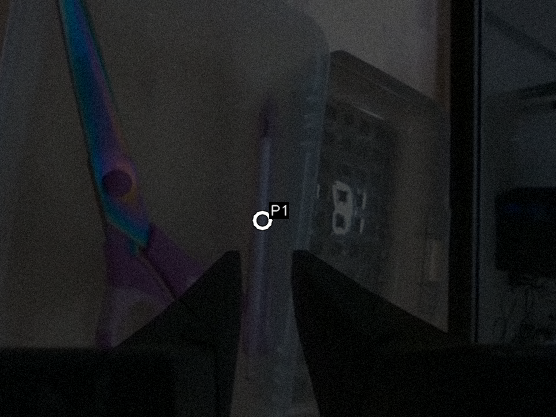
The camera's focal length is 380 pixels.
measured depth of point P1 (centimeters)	19
